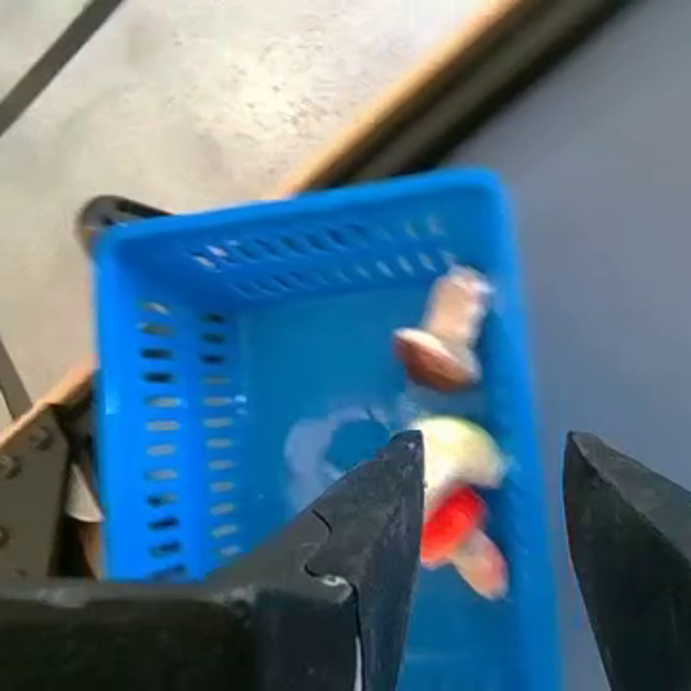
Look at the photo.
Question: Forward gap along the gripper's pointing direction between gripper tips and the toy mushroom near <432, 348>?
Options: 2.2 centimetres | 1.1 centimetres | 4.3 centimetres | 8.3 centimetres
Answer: 8.3 centimetres

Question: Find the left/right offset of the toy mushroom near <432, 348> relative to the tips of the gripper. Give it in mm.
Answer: Left by 13 millimetres.

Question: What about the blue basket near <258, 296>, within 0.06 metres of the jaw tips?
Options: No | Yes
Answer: No

